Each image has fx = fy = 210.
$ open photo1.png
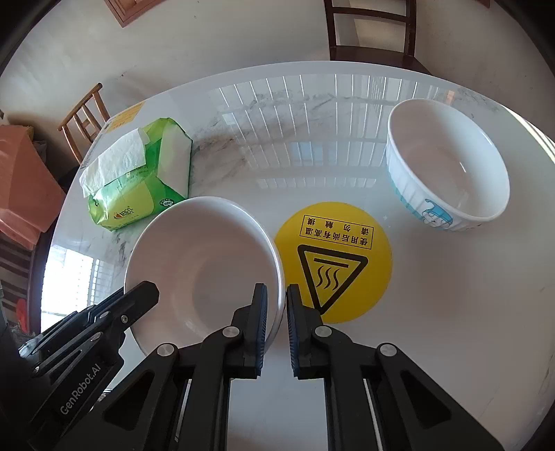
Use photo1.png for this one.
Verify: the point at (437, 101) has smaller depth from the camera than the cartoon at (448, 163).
Yes.
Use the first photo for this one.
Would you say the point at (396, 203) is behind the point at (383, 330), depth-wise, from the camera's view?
Yes.
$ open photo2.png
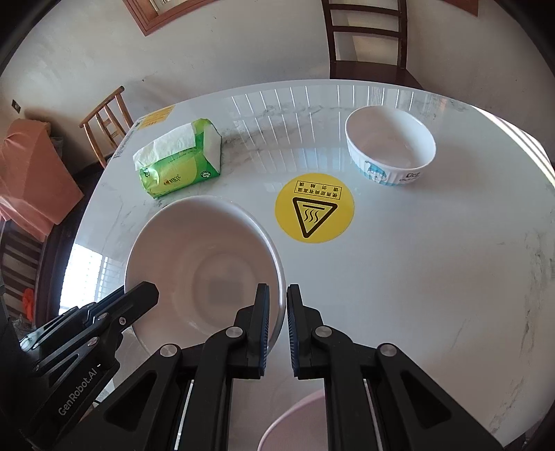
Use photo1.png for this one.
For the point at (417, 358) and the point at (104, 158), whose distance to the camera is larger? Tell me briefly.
My answer is the point at (104, 158).
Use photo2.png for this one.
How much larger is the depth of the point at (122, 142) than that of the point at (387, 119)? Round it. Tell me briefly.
About 26 centimetres further away.
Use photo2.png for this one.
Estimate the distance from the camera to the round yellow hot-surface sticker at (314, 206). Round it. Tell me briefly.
It's about 26 centimetres away.
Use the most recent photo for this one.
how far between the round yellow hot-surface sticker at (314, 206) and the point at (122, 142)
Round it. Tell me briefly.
I'd say 63 centimetres.
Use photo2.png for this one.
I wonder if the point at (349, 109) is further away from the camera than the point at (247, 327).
Yes.
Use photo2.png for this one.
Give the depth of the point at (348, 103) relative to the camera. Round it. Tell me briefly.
Roughly 32 centimetres.
